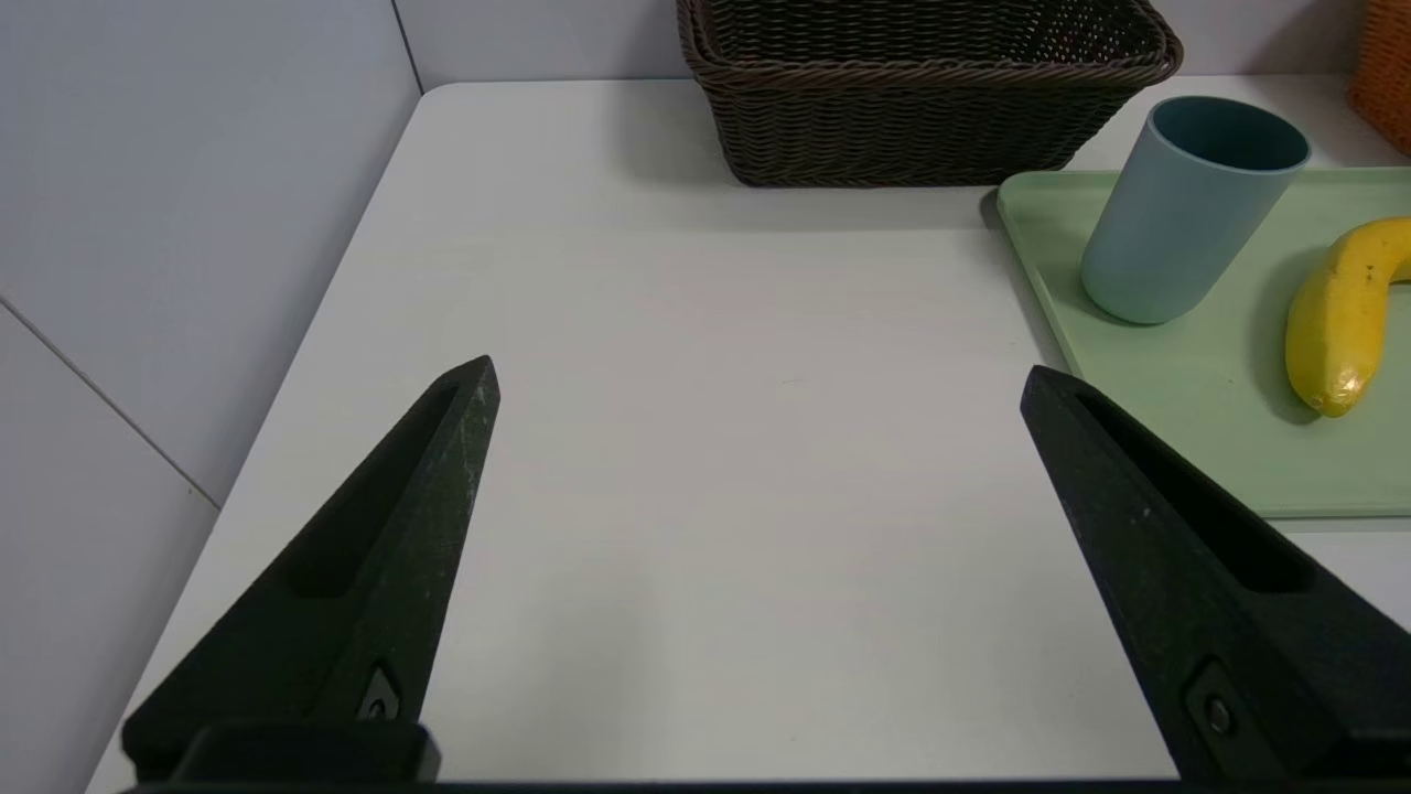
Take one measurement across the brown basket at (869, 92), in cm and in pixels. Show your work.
Physical size ≈ 25.3 cm
Edges: (706, 93), (1134, 93)
Apparent size = 1134 − 706 = 428 px
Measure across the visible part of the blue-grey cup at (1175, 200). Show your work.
Physical size ≈ 7.0 cm
Edges: (1125, 163), (1241, 249)
Apparent size = √((1241 − 1125)² + (249 − 163)²) = 144 px
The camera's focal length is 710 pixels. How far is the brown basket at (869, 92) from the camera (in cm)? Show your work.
Distance from the camera = focal length × physical size ÷ apparent size = 710 × 25.3 ÷ 428 = 42.0 cm
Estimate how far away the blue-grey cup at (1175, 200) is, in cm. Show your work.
Distance from the camera = focal length × physical size ÷ apparent size = 710 × 7.0 ÷ 144 = 34.5 cm
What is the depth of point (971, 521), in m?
0.33
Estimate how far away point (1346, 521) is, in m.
0.32
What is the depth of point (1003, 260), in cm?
44.5
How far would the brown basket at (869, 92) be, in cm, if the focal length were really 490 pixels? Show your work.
Distance from the camera = focal length × physical size ÷ apparent size = 490 × 25.3 ÷ 428 = 29.0 cm
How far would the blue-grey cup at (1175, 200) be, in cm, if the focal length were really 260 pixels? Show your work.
Distance from the camera = focal length × physical size ÷ apparent size = 260 × 7.0 ÷ 144 = 12.6 cm
